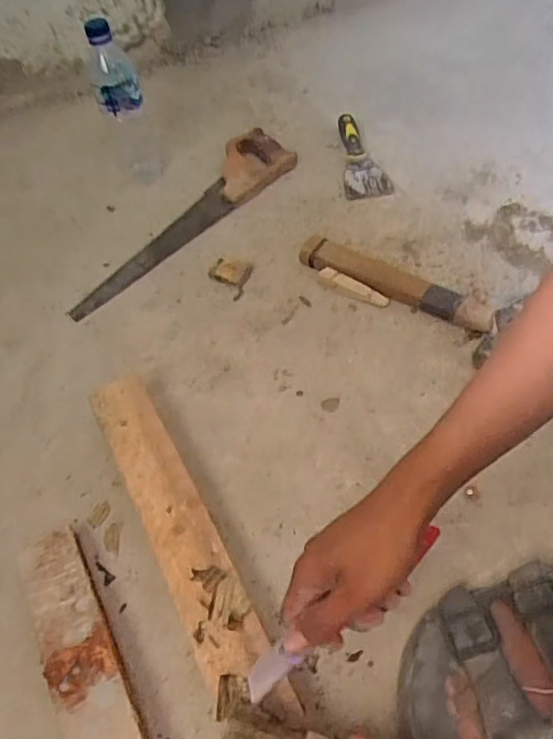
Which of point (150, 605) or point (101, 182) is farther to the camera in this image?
point (101, 182)

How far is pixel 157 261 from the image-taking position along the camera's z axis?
0.80 metres

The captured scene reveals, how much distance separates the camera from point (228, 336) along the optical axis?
70.0cm

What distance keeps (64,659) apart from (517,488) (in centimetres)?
43.3

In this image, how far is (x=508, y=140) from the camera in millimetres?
901

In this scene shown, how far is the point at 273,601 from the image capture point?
0.50 meters

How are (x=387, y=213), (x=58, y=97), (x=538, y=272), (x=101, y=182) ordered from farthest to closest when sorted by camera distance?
(x=58, y=97)
(x=101, y=182)
(x=387, y=213)
(x=538, y=272)

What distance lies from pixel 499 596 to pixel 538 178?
0.64 m

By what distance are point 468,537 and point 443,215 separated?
47.2cm

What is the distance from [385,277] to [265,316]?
0.521 feet

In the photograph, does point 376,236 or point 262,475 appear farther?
point 376,236

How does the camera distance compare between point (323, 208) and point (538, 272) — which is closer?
point (538, 272)

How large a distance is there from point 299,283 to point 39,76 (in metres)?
0.68

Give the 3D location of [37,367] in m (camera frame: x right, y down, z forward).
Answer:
(-0.294, -0.003, 0.699)

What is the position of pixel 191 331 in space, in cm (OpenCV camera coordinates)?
(-10.5, -4.7, 70.2)

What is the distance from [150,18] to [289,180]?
0.45m

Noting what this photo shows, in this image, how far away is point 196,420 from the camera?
24.71 inches

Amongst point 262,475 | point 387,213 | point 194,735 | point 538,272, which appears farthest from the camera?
point 387,213

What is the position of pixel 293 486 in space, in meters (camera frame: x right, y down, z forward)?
(0.017, 0.119, 0.572)

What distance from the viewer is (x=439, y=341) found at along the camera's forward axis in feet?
2.19

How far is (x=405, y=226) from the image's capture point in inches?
31.51

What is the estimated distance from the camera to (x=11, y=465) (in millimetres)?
609

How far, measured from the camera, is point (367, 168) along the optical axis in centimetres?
87.1
